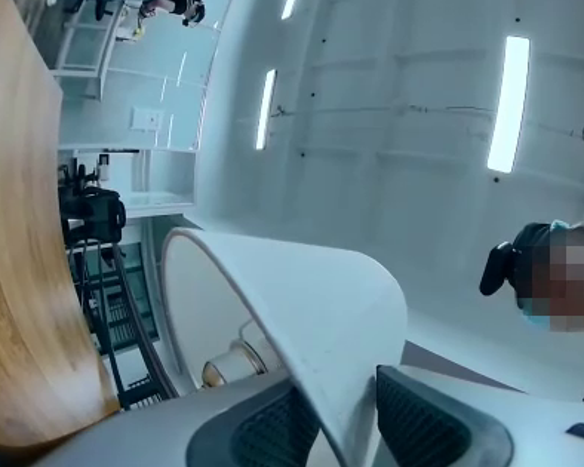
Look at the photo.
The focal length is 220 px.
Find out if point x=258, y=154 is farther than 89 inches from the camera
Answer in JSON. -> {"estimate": true}
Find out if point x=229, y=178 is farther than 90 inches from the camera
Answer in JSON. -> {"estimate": true}
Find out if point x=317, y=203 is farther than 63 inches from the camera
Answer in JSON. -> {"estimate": true}
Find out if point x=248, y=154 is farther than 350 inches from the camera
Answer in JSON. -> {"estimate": false}
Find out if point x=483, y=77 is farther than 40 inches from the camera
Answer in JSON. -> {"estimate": true}
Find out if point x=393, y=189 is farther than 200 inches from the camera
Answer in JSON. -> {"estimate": false}
